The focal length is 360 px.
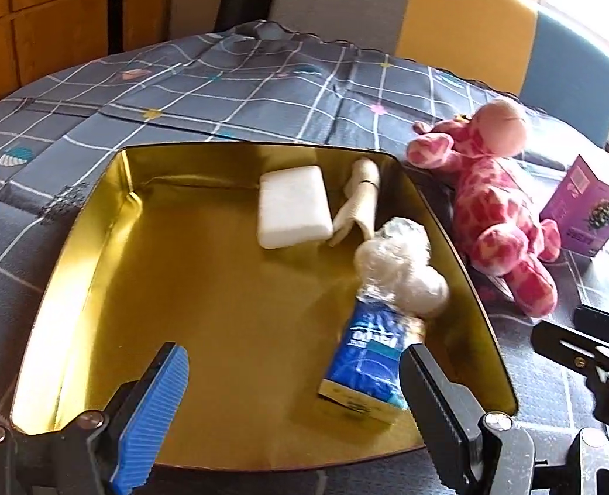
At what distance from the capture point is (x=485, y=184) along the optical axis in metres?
0.298

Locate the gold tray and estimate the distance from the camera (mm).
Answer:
[79,288], 224 mm

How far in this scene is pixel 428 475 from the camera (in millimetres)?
182

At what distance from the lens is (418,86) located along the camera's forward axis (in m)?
0.665

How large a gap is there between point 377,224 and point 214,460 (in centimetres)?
24.9

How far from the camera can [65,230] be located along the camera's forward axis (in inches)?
11.10

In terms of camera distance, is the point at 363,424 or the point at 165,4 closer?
the point at 363,424

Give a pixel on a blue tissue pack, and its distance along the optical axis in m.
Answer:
(369,360), 0.205 m

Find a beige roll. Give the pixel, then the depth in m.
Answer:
(357, 203), 0.293 m

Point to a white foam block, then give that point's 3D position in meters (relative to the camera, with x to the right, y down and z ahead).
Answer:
(294, 206), at (-0.008, -0.034, 0.297)

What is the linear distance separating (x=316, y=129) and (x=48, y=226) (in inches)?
13.94

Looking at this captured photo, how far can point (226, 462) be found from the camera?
174mm

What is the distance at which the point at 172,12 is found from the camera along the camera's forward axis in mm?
1127

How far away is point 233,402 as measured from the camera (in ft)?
0.664

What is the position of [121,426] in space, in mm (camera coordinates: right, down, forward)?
(-42, 42, 68)

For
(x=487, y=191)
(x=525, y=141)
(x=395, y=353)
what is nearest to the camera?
(x=395, y=353)

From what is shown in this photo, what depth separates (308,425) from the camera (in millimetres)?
198

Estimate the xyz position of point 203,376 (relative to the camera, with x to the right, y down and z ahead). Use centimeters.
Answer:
(-6.4, 8.2, 21.2)

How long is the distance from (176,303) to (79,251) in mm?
84

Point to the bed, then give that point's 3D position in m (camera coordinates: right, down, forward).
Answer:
(3,194), at (-0.339, -0.061, 0.298)

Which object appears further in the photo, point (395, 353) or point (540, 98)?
point (540, 98)

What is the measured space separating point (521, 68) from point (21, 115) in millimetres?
1180
